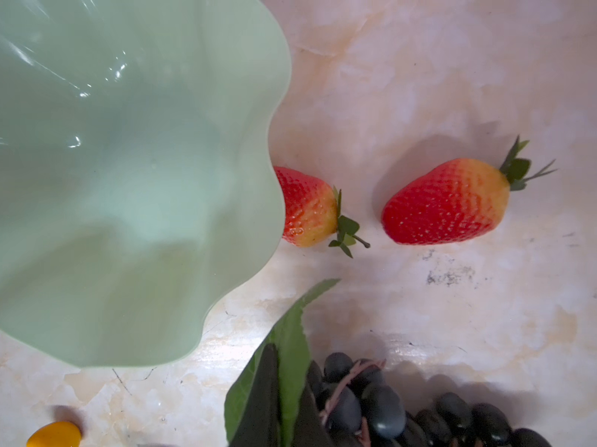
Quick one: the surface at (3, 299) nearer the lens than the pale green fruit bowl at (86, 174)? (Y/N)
Y
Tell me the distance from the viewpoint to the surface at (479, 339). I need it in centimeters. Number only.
16.5
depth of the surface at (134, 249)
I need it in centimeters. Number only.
18.8
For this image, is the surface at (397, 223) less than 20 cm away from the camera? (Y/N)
Y
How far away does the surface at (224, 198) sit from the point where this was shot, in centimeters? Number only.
17.6
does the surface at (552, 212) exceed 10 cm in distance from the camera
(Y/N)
Y
